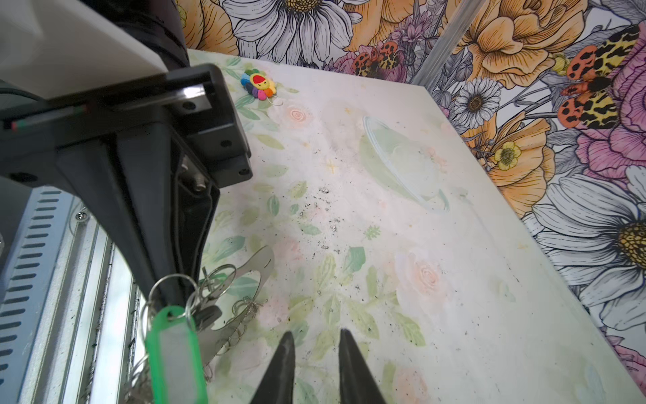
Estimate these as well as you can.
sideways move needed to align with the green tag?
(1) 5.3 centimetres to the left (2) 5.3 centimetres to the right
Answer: 1
